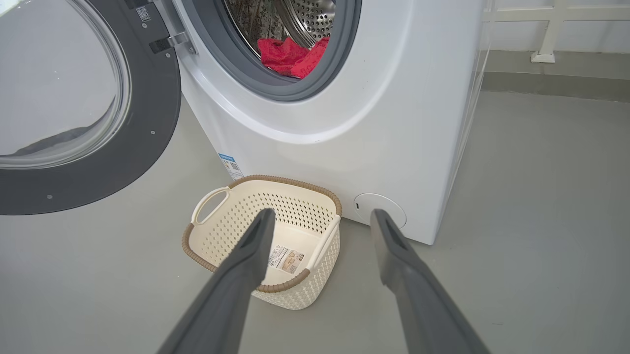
From where the picture was taken, pixel column 572, row 199 is about 46.3 centimeters away.
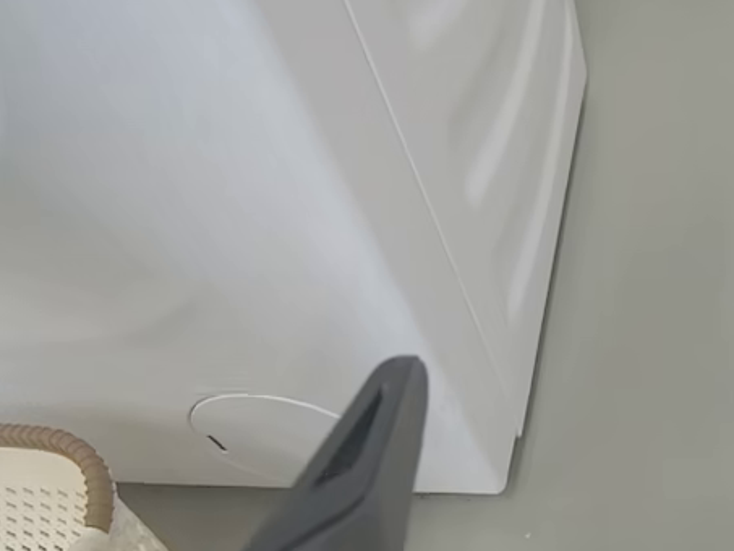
From where the picture was taken, the washing machine at column 169, row 75 is about 25.2 centimeters away.
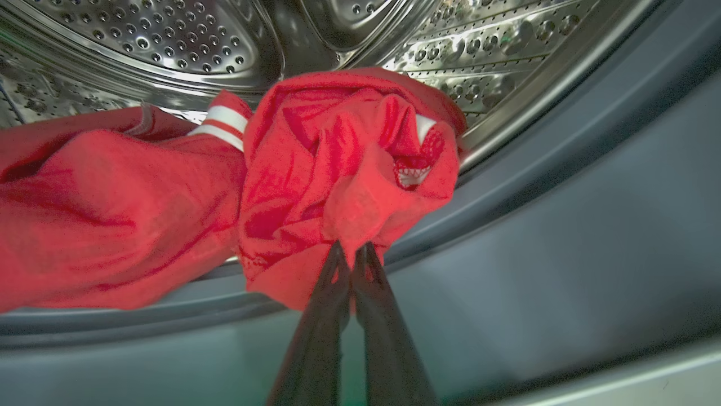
From where the picture was taken, pixel column 107, row 60 is about 29.3 centimeters away.
